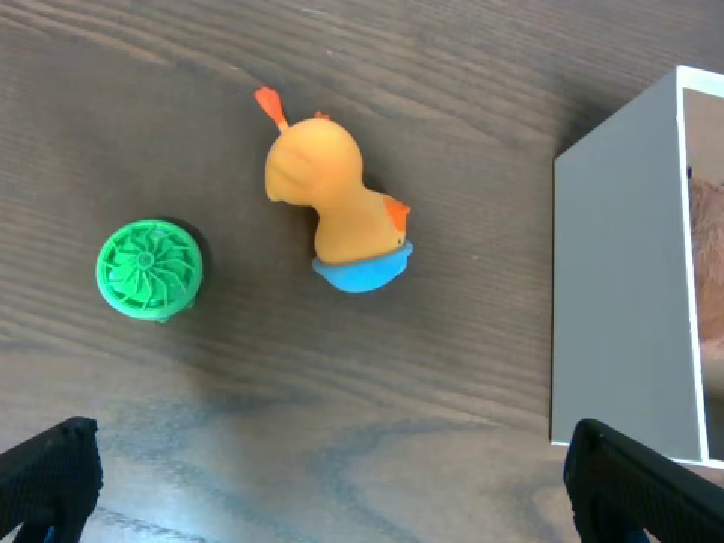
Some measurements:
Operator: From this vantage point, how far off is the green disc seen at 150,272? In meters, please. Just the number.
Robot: 0.235
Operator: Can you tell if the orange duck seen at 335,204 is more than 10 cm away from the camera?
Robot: Yes.
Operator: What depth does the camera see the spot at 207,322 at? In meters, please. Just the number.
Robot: 0.264
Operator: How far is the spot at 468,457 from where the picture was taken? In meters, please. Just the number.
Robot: 0.280
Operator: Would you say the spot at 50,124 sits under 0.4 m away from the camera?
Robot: Yes.
